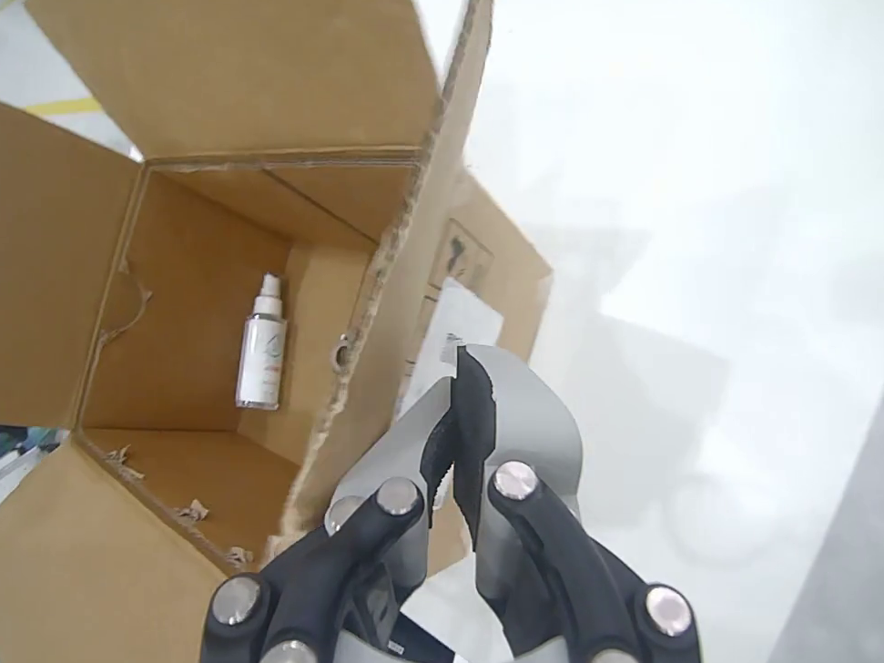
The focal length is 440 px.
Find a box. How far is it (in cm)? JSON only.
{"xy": [196, 35], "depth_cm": 20.6}
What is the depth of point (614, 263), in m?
0.313
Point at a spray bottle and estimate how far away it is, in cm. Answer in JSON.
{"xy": [266, 344], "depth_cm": 42.5}
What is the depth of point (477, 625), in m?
0.331
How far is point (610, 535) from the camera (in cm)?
29.2
